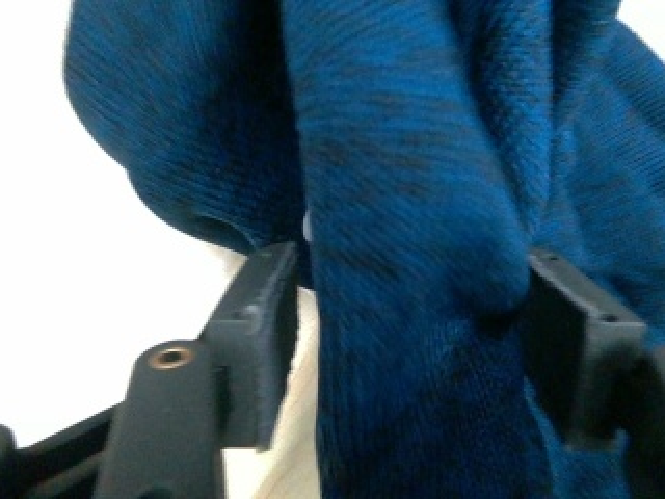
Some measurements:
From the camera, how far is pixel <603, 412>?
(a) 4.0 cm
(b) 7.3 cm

b

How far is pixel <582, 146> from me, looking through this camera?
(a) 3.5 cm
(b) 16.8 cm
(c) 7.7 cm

b

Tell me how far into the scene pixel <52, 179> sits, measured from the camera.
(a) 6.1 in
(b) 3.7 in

a

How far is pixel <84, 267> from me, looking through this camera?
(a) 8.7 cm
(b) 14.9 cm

b

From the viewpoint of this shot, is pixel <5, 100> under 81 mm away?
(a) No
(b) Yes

a

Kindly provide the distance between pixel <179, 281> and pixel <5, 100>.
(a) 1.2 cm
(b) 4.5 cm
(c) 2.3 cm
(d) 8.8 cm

d

